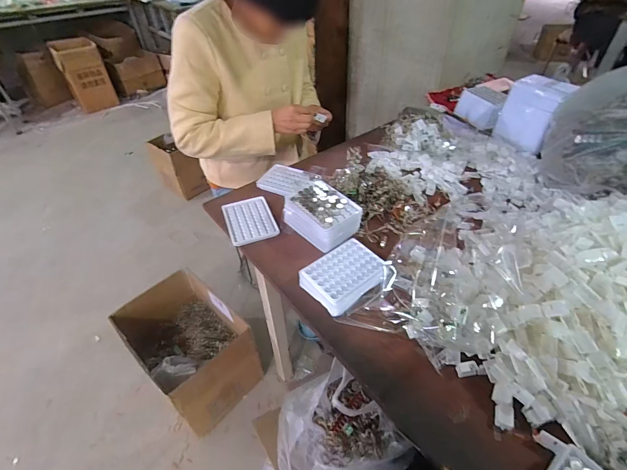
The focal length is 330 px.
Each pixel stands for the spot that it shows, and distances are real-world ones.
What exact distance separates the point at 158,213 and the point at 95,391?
0.859 metres

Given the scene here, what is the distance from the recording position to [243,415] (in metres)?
1.059

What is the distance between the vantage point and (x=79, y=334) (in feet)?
4.546

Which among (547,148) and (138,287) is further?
(138,287)

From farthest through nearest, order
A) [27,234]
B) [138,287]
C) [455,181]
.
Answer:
[27,234]
[138,287]
[455,181]

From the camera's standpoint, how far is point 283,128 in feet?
2.899

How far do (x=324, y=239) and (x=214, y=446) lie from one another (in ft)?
2.755

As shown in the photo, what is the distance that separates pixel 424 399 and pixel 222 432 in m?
0.847

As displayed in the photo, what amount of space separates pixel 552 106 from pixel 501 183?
0.235m

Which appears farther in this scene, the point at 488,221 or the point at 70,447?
the point at 70,447

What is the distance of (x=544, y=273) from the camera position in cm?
46.2

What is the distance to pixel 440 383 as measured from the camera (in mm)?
454

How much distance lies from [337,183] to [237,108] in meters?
0.390

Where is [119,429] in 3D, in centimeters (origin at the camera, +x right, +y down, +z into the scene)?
(-63.8, 64.1, 107.9)

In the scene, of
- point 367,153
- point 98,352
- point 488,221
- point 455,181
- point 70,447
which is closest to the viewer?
point 488,221

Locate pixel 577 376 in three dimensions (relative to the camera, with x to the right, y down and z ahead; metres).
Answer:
(0.317, 0.169, 0.393)

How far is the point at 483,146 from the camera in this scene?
0.853 metres

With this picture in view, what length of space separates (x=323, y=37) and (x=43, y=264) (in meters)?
1.788

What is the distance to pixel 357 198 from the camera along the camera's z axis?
714mm

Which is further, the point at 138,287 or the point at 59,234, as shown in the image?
the point at 59,234

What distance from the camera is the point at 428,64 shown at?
1.092m

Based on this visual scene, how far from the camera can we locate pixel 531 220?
1.910 ft

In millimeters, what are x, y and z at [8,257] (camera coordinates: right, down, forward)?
(-1606, 116, 1725)
